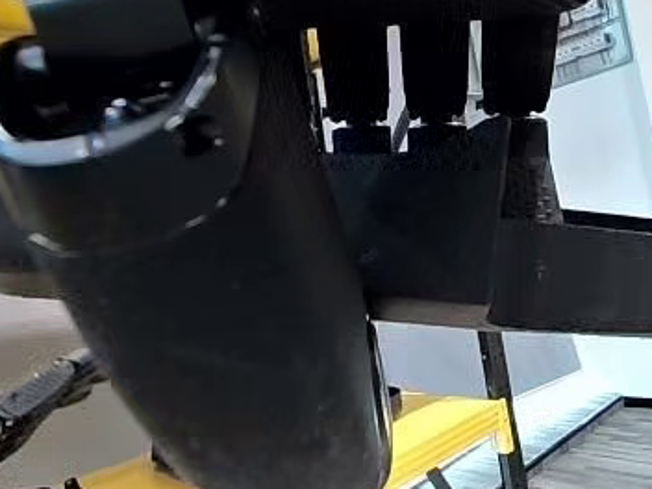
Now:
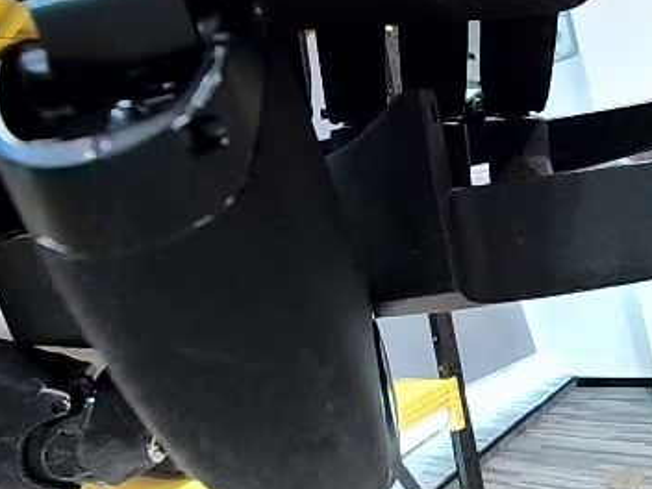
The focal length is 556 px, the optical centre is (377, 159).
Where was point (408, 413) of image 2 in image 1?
[456, 433]
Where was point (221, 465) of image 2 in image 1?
on the gripper
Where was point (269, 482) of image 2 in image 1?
on the gripper
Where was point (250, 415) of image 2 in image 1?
on the gripper
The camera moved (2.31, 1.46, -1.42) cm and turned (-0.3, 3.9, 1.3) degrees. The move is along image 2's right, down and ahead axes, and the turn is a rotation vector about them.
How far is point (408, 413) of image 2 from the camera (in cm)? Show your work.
In image 1: (456, 433)
Lens distortion: small
Without the rotation = (456, 433) rotated by (0.3, -3.9, -1.3) degrees = (424, 426)
Shift in x = 424 - 408 = 16 px
Pixels from centre = 424 - 377 = 47 px
Depth = (focal length * move right - pixels from centre * move ahead) / shift = (556 * 2.31 - 47 * (-1.42)) / 16 = (1284.36 - (-66.74)) / 16 = 1351.1 / 16 = 84.4 cm
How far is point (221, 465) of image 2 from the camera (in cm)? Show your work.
In image 1: it moves with the camera, so can't triangulate
Estimated depth ≈ 7.7 cm
